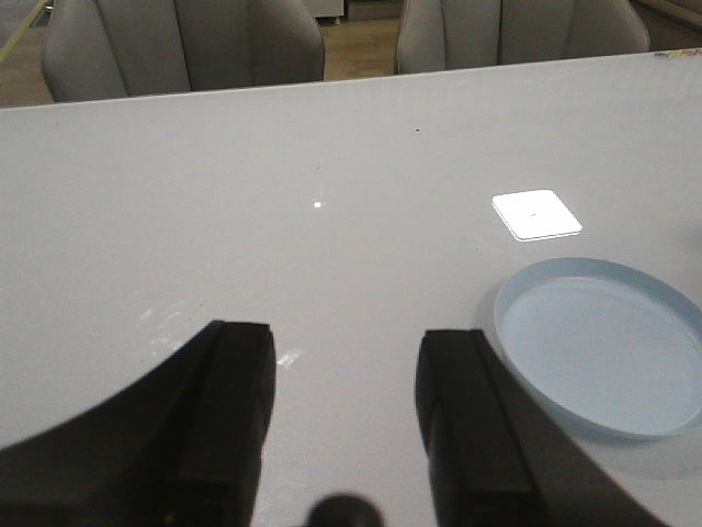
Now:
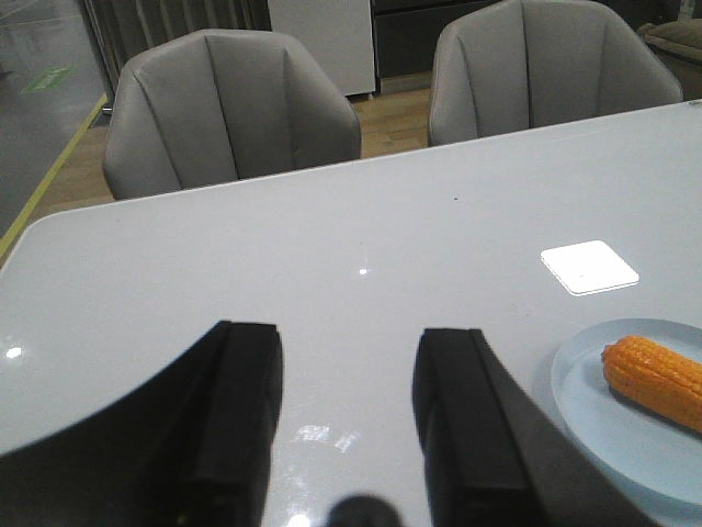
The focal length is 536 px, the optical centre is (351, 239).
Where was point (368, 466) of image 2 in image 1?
[309, 383]
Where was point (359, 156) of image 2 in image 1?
[321, 78]
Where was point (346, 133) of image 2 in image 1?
[309, 52]
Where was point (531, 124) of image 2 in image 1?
[499, 61]
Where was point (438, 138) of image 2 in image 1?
[404, 68]
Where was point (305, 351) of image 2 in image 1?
[253, 272]
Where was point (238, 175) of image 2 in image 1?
[191, 86]
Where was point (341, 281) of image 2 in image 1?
[295, 204]
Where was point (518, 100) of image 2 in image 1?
[488, 35]
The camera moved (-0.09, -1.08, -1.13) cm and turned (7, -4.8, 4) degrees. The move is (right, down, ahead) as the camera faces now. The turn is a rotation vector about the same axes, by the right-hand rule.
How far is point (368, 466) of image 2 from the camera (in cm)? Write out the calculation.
In image 1: (309, 383)
Lens distortion: small
Without the rotation = (309, 383) rotated by (-7, 4.8, -4) degrees = (366, 457)
Shift in y = 457 - 466 = -9 px, too small to triangulate
Depth by eye ≈ 42.3 cm
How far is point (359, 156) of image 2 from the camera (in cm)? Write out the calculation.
In image 1: (321, 78)
Lens distortion: small
Without the rotation = (321, 78) rotated by (-7, 4.8, -4) degrees = (358, 148)
Shift in y = 148 - 156 = -8 px, too small to triangulate
Depth by eye ≈ 107.0 cm
